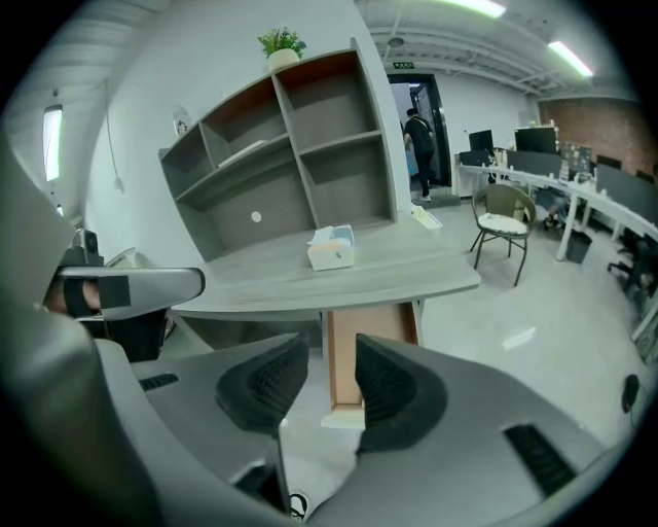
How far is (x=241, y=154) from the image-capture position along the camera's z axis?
0.40m

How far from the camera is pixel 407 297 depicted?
21.0 centimetres

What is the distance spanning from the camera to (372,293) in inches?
9.24

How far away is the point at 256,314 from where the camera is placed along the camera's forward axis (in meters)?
0.27

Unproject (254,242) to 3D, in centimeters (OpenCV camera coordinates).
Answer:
(-36.6, -9.9, 70.8)

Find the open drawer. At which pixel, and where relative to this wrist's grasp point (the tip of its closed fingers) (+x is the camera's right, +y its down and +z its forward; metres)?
(332, 360), offset (0.013, 0.151, 0.185)

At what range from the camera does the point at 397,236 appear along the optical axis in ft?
1.24

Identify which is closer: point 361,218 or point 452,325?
point 361,218

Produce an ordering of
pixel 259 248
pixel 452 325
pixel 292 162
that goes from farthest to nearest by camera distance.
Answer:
pixel 452 325
pixel 259 248
pixel 292 162

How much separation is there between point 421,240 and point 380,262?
129 mm

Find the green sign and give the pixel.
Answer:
[402, 66]

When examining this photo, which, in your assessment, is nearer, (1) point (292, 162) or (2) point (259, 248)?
(1) point (292, 162)

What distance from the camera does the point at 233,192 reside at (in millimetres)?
587

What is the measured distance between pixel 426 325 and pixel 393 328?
0.76 metres

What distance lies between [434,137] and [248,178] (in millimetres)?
3490

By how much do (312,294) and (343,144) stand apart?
17.30 inches

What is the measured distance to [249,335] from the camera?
0.75 meters

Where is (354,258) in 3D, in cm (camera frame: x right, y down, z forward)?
(5.4, -0.8, 33.6)

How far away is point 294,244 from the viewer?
523mm
